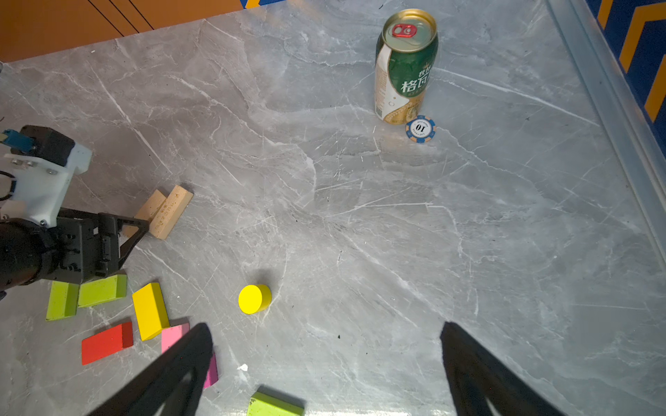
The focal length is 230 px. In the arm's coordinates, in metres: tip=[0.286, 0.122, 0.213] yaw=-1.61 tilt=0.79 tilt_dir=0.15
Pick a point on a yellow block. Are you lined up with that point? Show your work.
Yellow block: at (149, 301)
Spot straight below the gripper: (354, 299)
Offset right in the image ≈ -0.271 m
Offset up in the image ≈ -0.004 m
Image right, in the arm's axes = (cos(yaw), sin(yaw)) = (cos(-1.61), sin(-1.61)) = (-0.039, -0.999)
Image up, in the arm's axes = (-sin(yaw), cos(yaw)) = (0.999, -0.039)
Move = offset right * image right + offset up * image up = -0.271 * (-0.039, -0.999) + (-0.004) * (0.999, -0.039) = (0.007, 0.271) m
Goal = tip + move = (0.286, 0.122) + (0.007, 0.271) = (0.293, 0.393) m
Distance to move = sqrt(0.007^2 + 0.271^2) = 0.271 m
Lined up (within 0.02 m)? 0.271 >= 0.02, so no
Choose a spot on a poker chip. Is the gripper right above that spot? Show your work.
Poker chip: at (419, 129)
Spot straight below the gripper: (354, 299)
Offset right in the image ≈ 0.101 m
Offset up in the image ≈ 0.211 m
Image right, in the arm's axes = (cos(yaw), sin(yaw)) = (cos(-1.61), sin(-1.61)) = (-0.039, -0.999)
Image up, in the arm's axes = (-sin(yaw), cos(yaw)) = (0.999, -0.039)
Move = offset right * image right + offset up * image up = 0.101 * (-0.039, -0.999) + 0.211 * (0.999, -0.039) = (0.207, -0.109) m
Goal = tip + move = (0.286, 0.122) + (0.207, -0.109) = (0.493, 0.013) m
Distance to move = sqrt(0.207^2 + (-0.109)^2) = 0.234 m
Lined up (within 0.02 m)? 0.234 >= 0.02, so no
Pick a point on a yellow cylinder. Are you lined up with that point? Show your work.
Yellow cylinder: at (255, 296)
Spot straight below the gripper: (354, 299)
Offset right in the image ≈ -0.113 m
Offset up in the image ≈ 0.004 m
Image right, in the arm's axes = (cos(yaw), sin(yaw)) = (cos(-1.61), sin(-1.61)) = (-0.039, -0.999)
Image up, in the arm's axes = (-sin(yaw), cos(yaw)) = (0.999, -0.039)
Move = offset right * image right + offset up * image up = -0.113 * (-0.039, -0.999) + 0.004 * (0.999, -0.039) = (0.008, 0.113) m
Goal = tip + move = (0.286, 0.122) + (0.008, 0.113) = (0.294, 0.235) m
Distance to move = sqrt(0.008^2 + 0.113^2) = 0.113 m
Lined up (within 0.02 m)? 0.113 >= 0.02, so no
